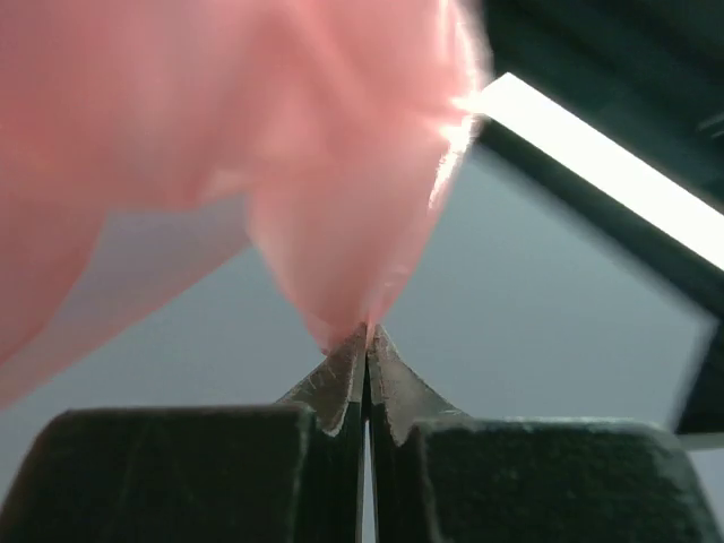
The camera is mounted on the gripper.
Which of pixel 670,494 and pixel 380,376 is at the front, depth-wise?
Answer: pixel 670,494
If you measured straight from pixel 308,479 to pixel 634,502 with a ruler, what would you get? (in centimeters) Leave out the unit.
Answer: 2.5
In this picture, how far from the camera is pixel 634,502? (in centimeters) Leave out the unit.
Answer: 3.0
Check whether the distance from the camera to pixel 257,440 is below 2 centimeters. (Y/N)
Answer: N
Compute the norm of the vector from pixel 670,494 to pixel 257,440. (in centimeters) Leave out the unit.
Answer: 2.9
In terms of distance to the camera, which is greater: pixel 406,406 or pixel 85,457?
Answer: pixel 406,406
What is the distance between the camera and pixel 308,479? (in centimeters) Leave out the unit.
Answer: 3.9
